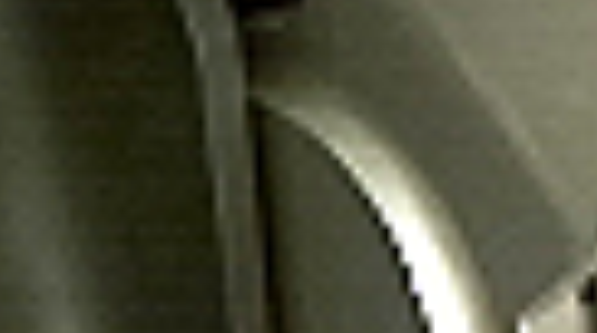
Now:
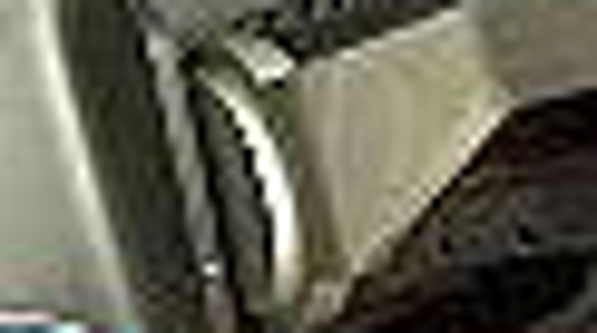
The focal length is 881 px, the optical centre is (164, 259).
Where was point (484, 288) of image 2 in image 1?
hidden
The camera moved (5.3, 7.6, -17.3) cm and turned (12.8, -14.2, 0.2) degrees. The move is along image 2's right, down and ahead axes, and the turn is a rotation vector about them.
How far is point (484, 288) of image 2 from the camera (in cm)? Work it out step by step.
In image 1: hidden, so can't triangulate
Depth by eye ≈ 45.2 cm
